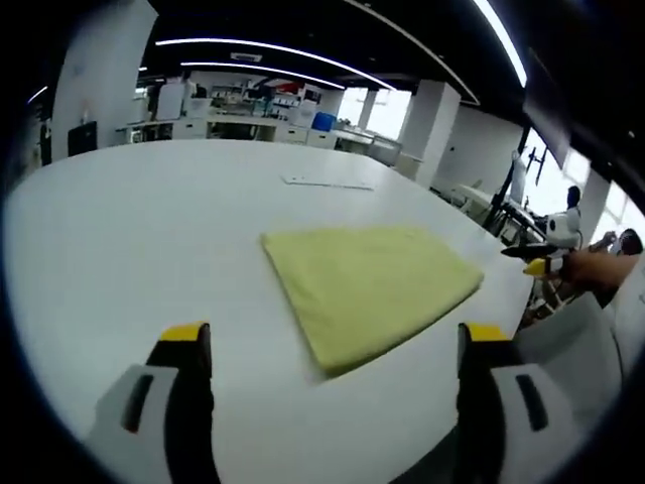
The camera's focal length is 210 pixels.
Operator: Is the surface at (269, 74) or is the yellow garment located at (368, 282) the farther one from the camera?
Robot: The surface at (269, 74) lies farther out.
Operator: Looking at this photo, what's the depth of the surface at (378, 105)?
Robot: Close to 5655 mm.
Operator: From where this photo was taken, how far away is the surface at (373, 393)?
Robot: About 151 mm from the camera.
Operator: So which is further, the surface at (248, 378) or the surface at (184, 277)?
Robot: The farther one is the surface at (184, 277).
Operator: I'd like the distance from the camera to the surface at (262, 108).
Robot: About 5078 mm.
Operator: Estimate the camera's range to the surface at (506, 276).
Robot: It's roughly 416 mm from the lens.
Operator: The yellow garment located at (368, 282) is how far from the surface at (506, 276)?
Robot: About 439 mm.
